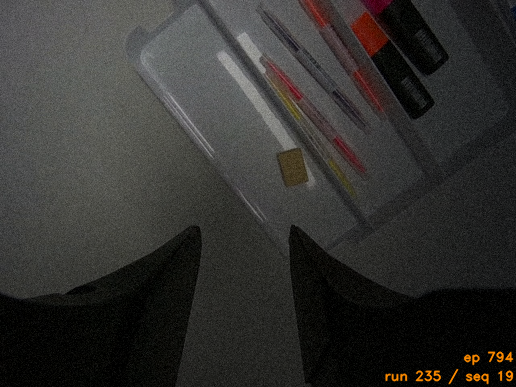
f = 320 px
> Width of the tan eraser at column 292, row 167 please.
2.3 cm.
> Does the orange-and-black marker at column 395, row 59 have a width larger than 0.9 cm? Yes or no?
Yes.
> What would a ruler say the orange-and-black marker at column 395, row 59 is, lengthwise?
10.4 cm.
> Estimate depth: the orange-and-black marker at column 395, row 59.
27.8 cm.
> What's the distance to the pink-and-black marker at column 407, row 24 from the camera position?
27.3 cm.
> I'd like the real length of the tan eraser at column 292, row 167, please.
3.4 cm.
